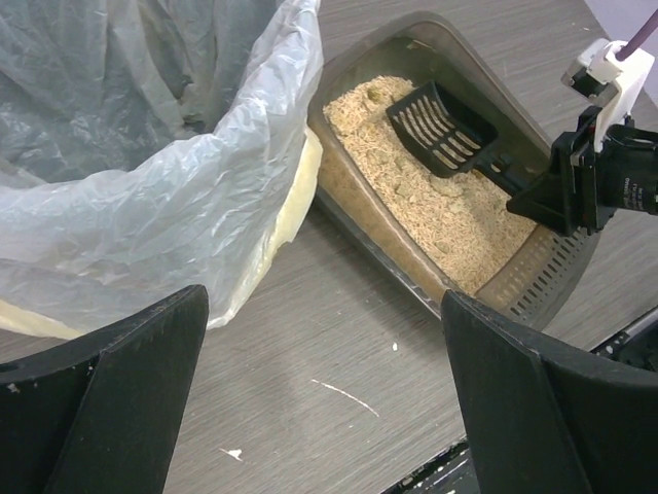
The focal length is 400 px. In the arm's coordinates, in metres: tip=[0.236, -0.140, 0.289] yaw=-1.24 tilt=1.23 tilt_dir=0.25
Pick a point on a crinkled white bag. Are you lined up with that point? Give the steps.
Crinkled white bag: pixel (110, 82)
Where the gripper would land, going straight down: (265, 354)
Error right in the picture ≈ -0.154 m
Error up in the picture ≈ 0.216 m
Picture right, in the arm's axes = (cos(yaw), sin(yaw)) = (cos(-1.24), sin(-1.24)) = (0.325, -0.946)
Picture up, in the arm's axes = (-sin(yaw), cos(yaw)) = (0.946, 0.325)
Move = error right × picture right + error up × picture up = -0.154 × (0.325, -0.946) + 0.216 × (0.946, 0.325) = (0.154, 0.216) m
Target = tip + move = (0.236, -0.140) + (0.154, 0.216) = (0.390, 0.076) m
Length of the move = √(0.154² + 0.216²) = 0.265 m
Lined up (within 0.02 m)? 0.265 ≥ 0.02, so no
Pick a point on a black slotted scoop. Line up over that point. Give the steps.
Black slotted scoop: pixel (444, 134)
Where the gripper would land, going straight down: (265, 354)
Error right in the picture ≈ 0.199 m
Error up in the picture ≈ 0.264 m
Picture right, in the arm's axes = (cos(yaw), sin(yaw)) = (cos(-1.24), sin(-1.24)) = (0.325, -0.946)
Picture up, in the arm's axes = (-sin(yaw), cos(yaw)) = (0.946, 0.325)
Move = error right × picture right + error up × picture up = 0.199 × (0.325, -0.946) + 0.264 × (0.946, 0.325) = (0.314, -0.102) m
Target = tip + move = (0.236, -0.140) + (0.314, -0.102) = (0.550, -0.242) m
Length of the move = √(0.314² + (-0.102)²) = 0.330 m
Lined up before moving (within 0.02 m)? 0.330 ≥ 0.02, so no
